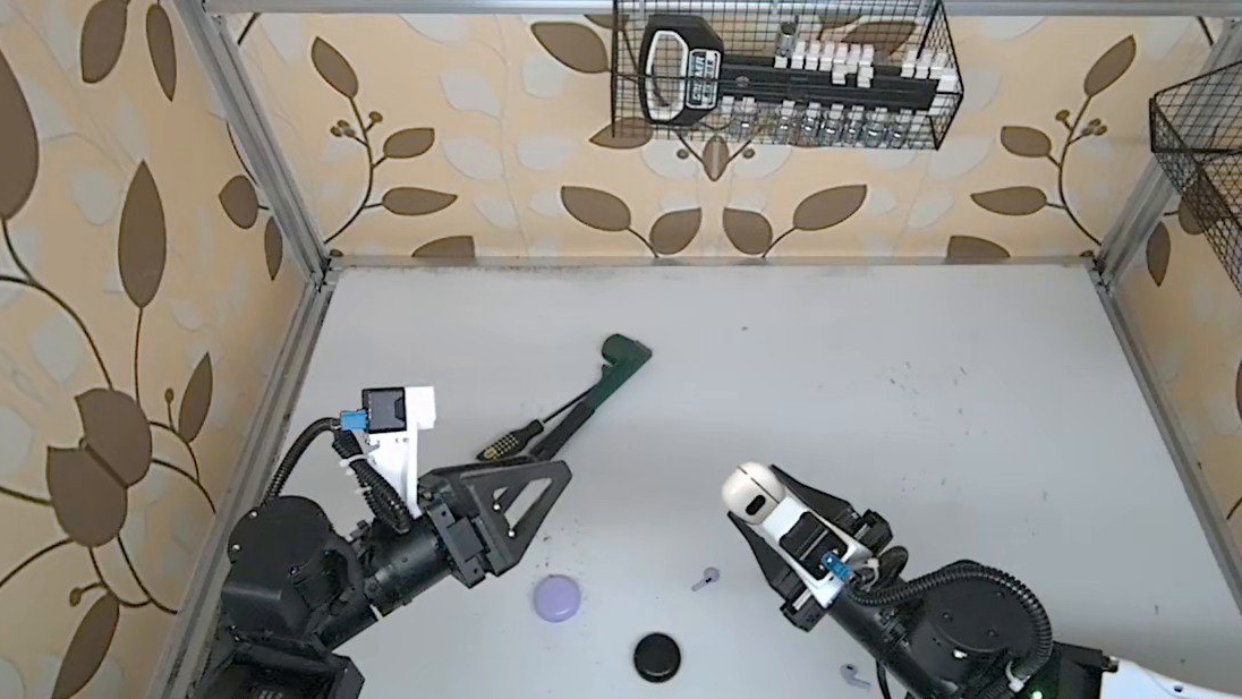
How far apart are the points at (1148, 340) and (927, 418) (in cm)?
39.5
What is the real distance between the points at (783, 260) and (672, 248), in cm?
16.8
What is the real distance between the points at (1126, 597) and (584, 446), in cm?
63.7
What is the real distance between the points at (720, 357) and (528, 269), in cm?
32.4
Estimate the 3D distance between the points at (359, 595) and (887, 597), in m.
0.362
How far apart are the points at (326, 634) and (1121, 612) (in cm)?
80.4
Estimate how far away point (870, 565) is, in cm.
54.1
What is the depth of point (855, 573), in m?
0.528
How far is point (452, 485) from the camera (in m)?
0.586
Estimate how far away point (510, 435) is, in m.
1.012
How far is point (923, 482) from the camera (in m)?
0.992
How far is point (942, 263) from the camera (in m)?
1.239
